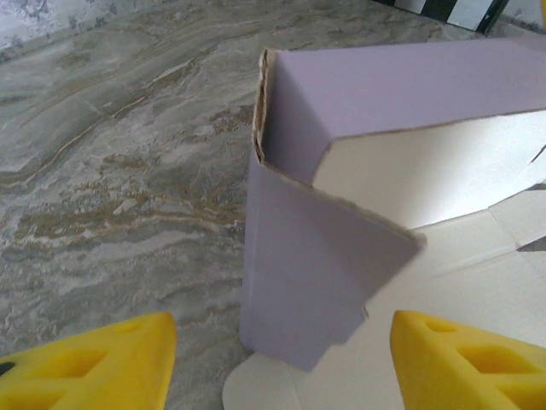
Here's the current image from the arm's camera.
> Is the point at column 212, row 62 nearer to the camera than the point at column 246, row 390, or the other way round? Use a full sentence.
Out of the point at column 246, row 390 and the point at column 212, row 62, closest to the camera is the point at column 246, row 390.
> Estimate depth: the point at column 31, row 137. In centimetres, please. Use a full sentence.
By my estimate, the point at column 31, row 137 is 25.3 cm from the camera.
> I'm trying to tell which is farther from the camera, the point at column 85, row 317 or the point at column 247, row 29. Use a full sentence.
Comparing the point at column 85, row 317 with the point at column 247, row 29, the object at greater depth is the point at column 247, row 29.
> Compute the depth of the point at column 497, row 313 in camera coordinates. In centimetres, please. Use a full sentence.
In this image, the depth of the point at column 497, row 313 is roughly 21.0 cm.
> What's the distance to the point at column 68, row 284 from the camera position? In centimetres, please. Use a full sentence.
In camera coordinates, the point at column 68, row 284 has a depth of 18.9 cm.
